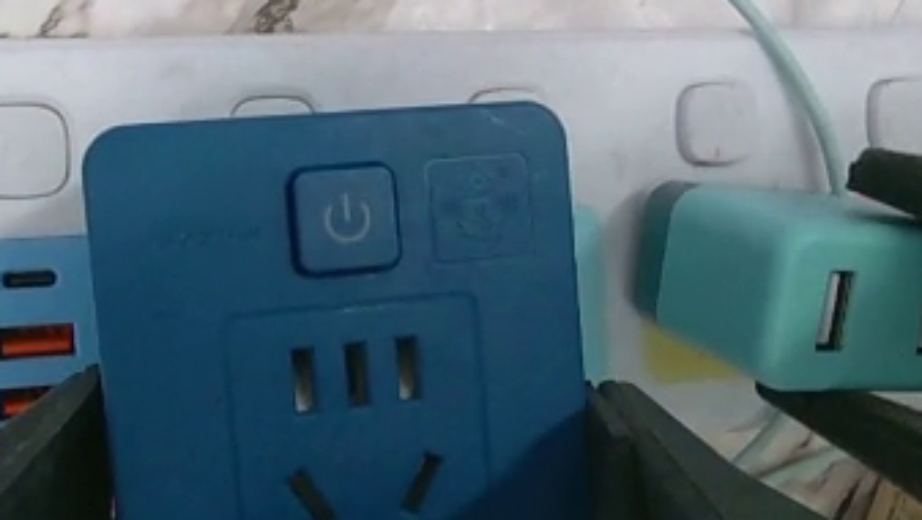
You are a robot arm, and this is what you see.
> After exchanging the positions of the socket at [811, 67] and the dark blue adapter at [348, 381], would the camera see the dark blue adapter at [348, 381] as the more distant of the two?
yes
> Which arrow key, right or left, moves a cursor on this image from the socket at [811, 67] toward the dark blue adapter at [348, 381]?
left
> Is nudging the socket at [811, 67] to the right in the camera frame the way to close the gap between it and the gripper?
no
